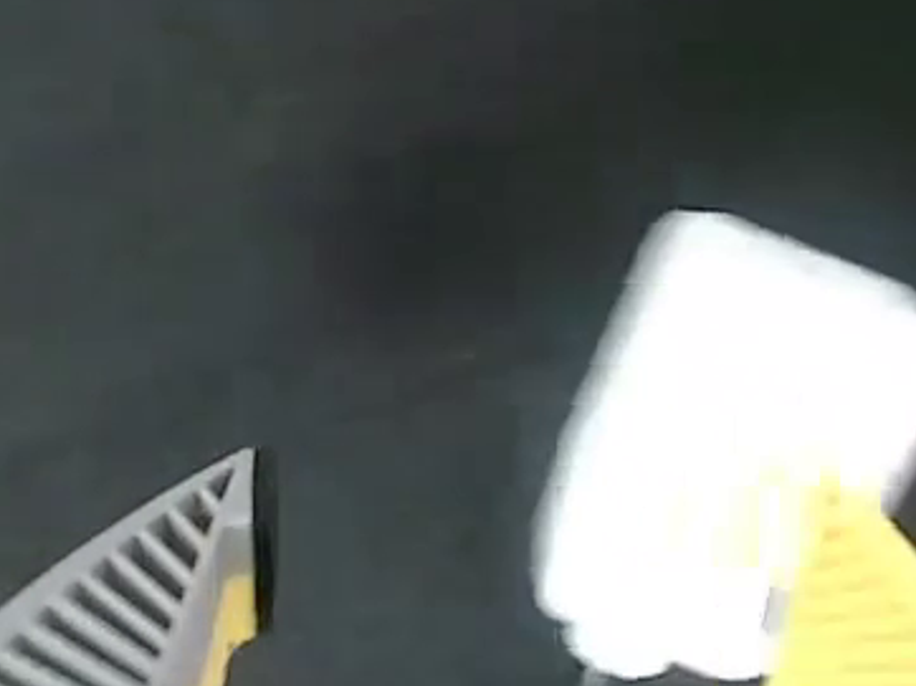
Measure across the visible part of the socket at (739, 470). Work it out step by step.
True size ≈ 5.5 cm
Endpoints: (654, 672), (830, 257)
Size in pixels = √((830 − 654)² + (672 − 257)²) = 451 px
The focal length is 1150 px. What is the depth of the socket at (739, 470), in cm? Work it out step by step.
Distance = focal length × true size ÷ size in pixels = 1150 × 5.5 ÷ 451 = 14.0 cm
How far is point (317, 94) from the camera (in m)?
0.145
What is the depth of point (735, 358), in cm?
13.5
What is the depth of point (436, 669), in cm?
15.7
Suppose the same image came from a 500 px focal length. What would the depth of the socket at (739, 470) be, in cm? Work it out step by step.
Distance = focal length × true size ÷ size in pixels = 500 × 5.5 ÷ 451 = 6.1 cm
